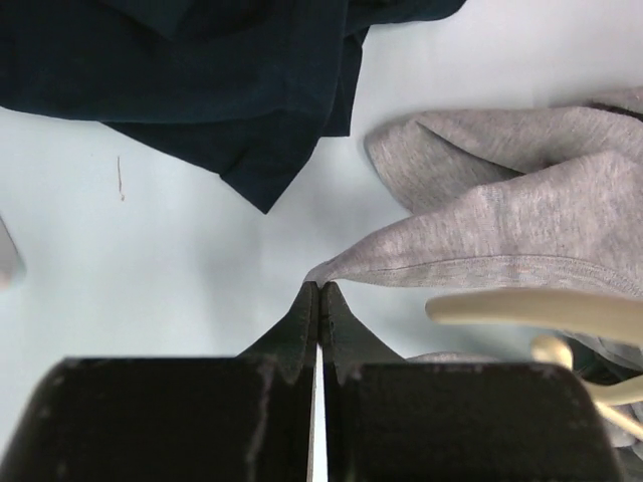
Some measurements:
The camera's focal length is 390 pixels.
Comparing point (442, 59) and point (501, 184), the smaller distance from the camera belongs to point (501, 184).
The distance from the camera to point (194, 297) is 8.8 in.
Relative to the camera, point (353, 210) sits at a depth of 9.0 in.
From where the picture was taken, point (390, 262) is about 6.2 in away.
In this image, the depth of point (198, 90) is roughly 7.0 in.
